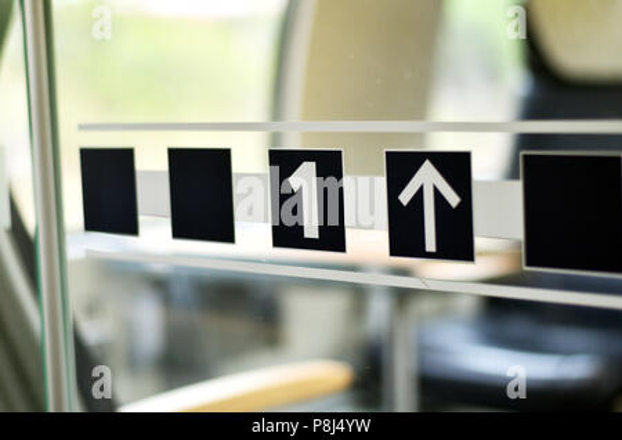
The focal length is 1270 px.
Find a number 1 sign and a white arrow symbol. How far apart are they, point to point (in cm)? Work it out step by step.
Number 1 sign: at (307, 199), depth: about 78.9 cm
White arrow symbol: at (429, 186), depth: about 74.8 cm
Difference in the image plane: about 7.2 cm
Depth difference = 78.9 - 74.8 = 4.1 cm
Total distance = sqrt(difference in the image plane^2 + depth difference^2) = sqrt(7.2^2 + 4.1^2) = 8.3 cm
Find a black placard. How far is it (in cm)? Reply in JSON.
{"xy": [430, 205], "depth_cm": 74.8}
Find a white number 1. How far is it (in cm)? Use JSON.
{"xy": [308, 197], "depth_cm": 78.8}
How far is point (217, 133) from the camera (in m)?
0.815
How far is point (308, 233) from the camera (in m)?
0.792
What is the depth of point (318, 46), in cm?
79.4
